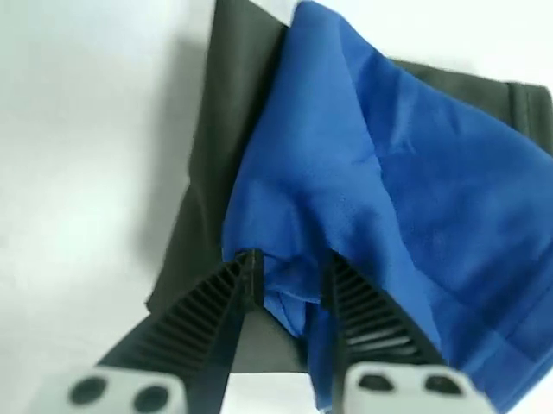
Can you tell me which is farther away, the surface at 352,359 or the blue shirt near 415,172?
=> blue shirt near 415,172
Work out whether the surface at 60,90 or the folded dark grey shirt near 225,129 is the more distant one.
=> surface at 60,90
Okay, the surface at 450,32 versus the surface at 419,87: which one's closer to the camera?
=> surface at 419,87
Please estimate how far the folded dark grey shirt near 225,129 lies from the blue shirt near 415,172. (Unit: cm) Digits only.
=> 8.1
How far back from the lens is the surface at 479,331? (Unit: cm) Digits only.
=> 15.6
Is the gap between the camera and the surface at 417,135 smaller than 8 cm? True or false?
=> False.
